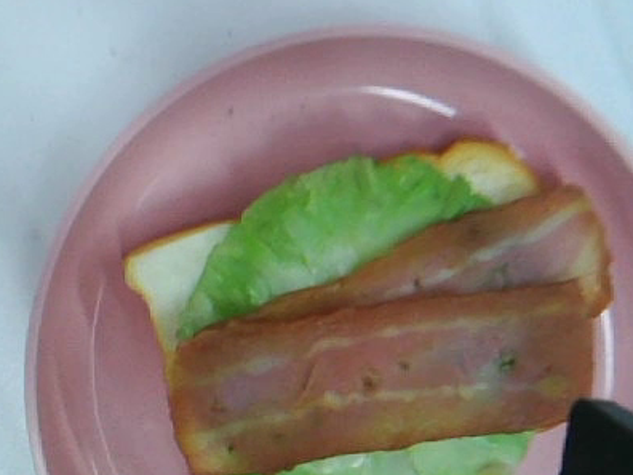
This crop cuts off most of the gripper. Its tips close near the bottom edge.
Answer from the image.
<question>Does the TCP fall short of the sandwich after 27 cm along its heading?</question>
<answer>No.</answer>
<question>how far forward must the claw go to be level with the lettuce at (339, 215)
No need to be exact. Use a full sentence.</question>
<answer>The approach depth from the fingertips to the lettuce at (339, 215) is about 12 cm.</answer>
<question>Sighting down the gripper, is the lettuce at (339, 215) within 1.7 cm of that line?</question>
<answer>No.</answer>
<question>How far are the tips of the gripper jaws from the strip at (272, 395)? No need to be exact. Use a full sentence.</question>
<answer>From the fingertips, the distance to the strip at (272, 395) comes to 11 cm.</answer>
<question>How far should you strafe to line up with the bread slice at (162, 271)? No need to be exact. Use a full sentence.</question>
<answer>Measured left/right from the fingertips, the bread slice at (162, 271) sits 2 cm left.</answer>
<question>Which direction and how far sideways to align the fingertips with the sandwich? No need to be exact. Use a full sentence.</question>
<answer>In the left-right direction, the sandwich is displaced from the claw by 4 cm right.</answer>
